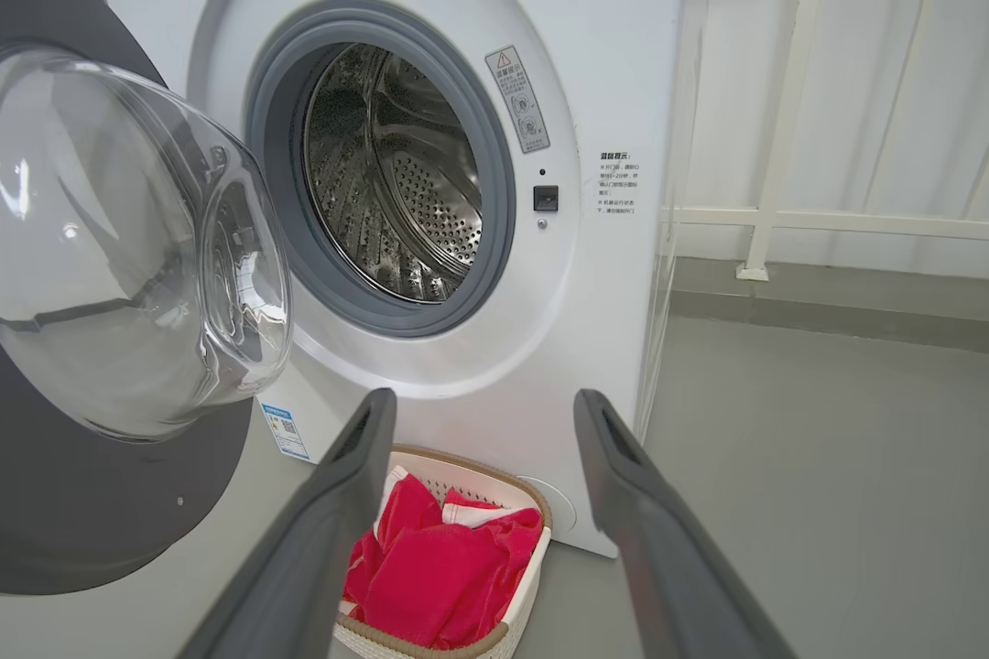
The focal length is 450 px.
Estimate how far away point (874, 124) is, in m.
1.02
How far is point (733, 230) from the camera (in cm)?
124.4
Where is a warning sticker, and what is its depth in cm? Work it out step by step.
Position in the image: (505, 65)
Opposite edges: (499, 51), (539, 149)
Size in pixels = √((539 − 499)² + (149 − 51)²) = 106 px
Actual size ≈ 8.5 cm
Depth = focal length × actual size ÷ size in pixels = 450 × 8.5 ÷ 106 = 36.1 cm
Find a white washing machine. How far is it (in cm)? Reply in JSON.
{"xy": [391, 94], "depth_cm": 81.5}
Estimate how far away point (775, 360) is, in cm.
101.3
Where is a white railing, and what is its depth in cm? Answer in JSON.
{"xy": [766, 218], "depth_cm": 112.2}
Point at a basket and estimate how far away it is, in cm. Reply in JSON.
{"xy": [444, 469], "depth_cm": 63.0}
